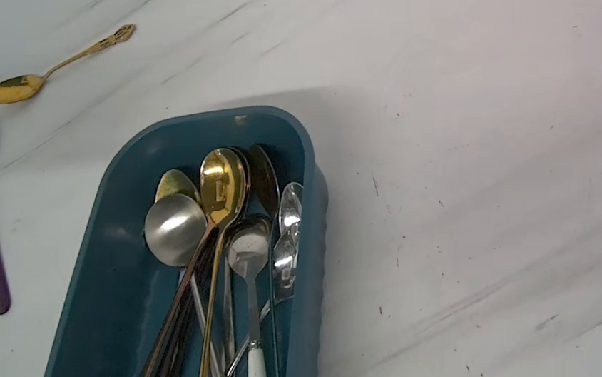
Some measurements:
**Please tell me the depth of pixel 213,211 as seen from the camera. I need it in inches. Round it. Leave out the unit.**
15

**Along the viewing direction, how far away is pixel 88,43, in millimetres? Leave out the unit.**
570

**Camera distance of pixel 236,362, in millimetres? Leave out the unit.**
352

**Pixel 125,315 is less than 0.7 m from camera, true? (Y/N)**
Y

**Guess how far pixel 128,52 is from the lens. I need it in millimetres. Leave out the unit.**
538

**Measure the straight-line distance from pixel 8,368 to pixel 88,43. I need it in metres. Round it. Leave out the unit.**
0.31

